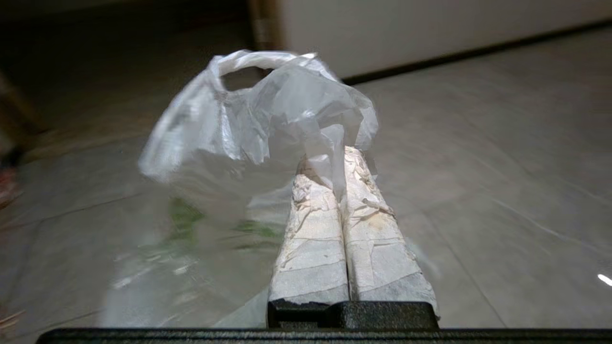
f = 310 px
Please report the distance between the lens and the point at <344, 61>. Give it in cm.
Approx. 140.8 centimetres.
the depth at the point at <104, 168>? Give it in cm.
Approx. 122.5 centimetres.
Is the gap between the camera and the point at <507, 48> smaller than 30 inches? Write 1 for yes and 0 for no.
0
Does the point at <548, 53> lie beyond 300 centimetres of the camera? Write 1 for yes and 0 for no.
0
